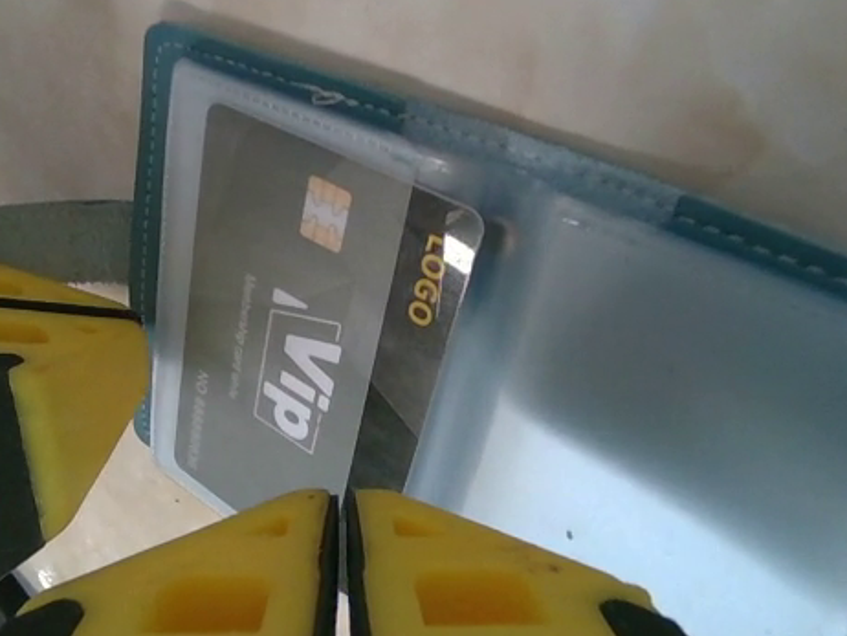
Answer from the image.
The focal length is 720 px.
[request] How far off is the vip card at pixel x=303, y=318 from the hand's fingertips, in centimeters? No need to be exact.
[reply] Around 4 cm.
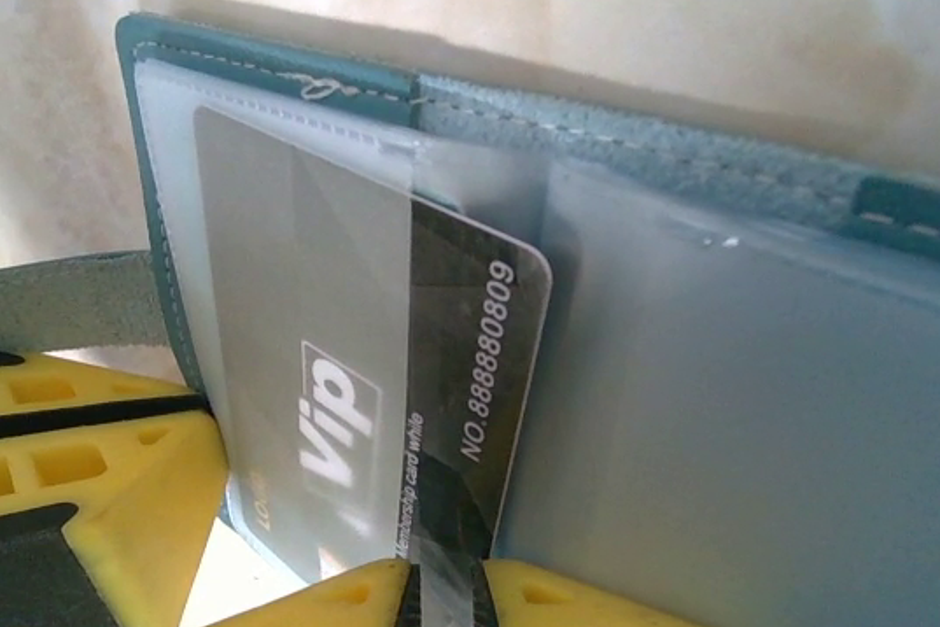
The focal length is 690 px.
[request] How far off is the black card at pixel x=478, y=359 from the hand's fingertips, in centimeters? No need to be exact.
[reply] Around 4 cm.
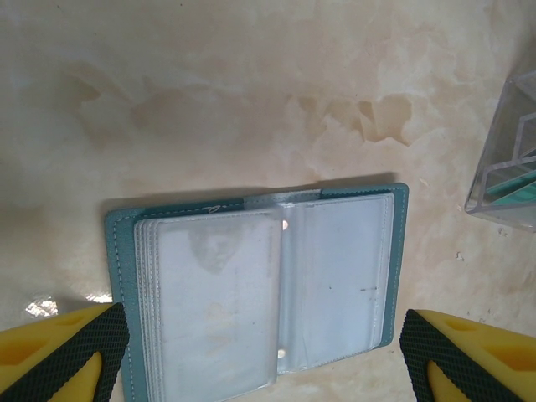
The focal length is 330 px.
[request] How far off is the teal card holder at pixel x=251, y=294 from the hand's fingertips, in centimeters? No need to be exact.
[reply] Around 6 cm.
